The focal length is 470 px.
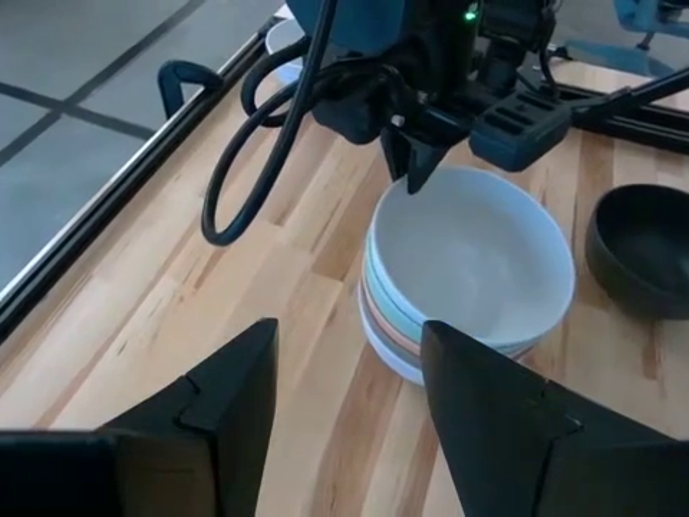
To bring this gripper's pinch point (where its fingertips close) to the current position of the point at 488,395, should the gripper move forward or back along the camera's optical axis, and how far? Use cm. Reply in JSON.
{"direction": "back", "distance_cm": 3.4}

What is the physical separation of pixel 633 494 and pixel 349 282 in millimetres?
449

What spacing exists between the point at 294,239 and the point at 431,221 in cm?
18.9

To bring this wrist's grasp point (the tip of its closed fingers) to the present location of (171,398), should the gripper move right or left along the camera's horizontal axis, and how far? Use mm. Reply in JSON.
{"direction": "left", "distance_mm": 29}

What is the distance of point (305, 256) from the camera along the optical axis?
51.3 cm

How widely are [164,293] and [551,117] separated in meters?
0.381

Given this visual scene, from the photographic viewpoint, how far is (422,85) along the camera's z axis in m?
0.276

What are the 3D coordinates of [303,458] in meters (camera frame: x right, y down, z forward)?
(-0.035, 0.167, 0.384)

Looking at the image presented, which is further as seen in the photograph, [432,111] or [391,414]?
[391,414]

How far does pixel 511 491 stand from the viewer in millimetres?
70

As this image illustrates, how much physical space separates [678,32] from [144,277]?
2.326 metres

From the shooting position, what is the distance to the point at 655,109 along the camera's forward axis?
2.283 ft

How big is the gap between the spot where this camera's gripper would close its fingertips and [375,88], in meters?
0.205

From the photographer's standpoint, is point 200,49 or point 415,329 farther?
point 200,49

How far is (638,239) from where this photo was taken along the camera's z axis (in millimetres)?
527

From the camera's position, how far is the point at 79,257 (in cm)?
48.6

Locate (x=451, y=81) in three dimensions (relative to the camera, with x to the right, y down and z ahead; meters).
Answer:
(0.061, -0.103, 0.274)

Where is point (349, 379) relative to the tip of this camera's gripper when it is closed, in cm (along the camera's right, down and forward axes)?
(0.1, 9.2, 32.0)

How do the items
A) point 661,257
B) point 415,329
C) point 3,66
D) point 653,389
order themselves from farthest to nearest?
point 3,66
point 661,257
point 653,389
point 415,329

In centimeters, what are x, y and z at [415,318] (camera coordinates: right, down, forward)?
(4.7, 4.0, 31.3)

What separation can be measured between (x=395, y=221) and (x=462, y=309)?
8.7 centimetres

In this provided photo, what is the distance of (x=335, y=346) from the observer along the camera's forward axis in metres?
0.449

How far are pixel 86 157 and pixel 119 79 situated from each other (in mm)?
575

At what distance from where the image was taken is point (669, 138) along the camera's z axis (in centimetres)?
66.9

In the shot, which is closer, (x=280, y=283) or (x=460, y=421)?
(x=460, y=421)

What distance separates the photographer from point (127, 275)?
47.9 cm

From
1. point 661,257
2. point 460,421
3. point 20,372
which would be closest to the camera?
point 460,421
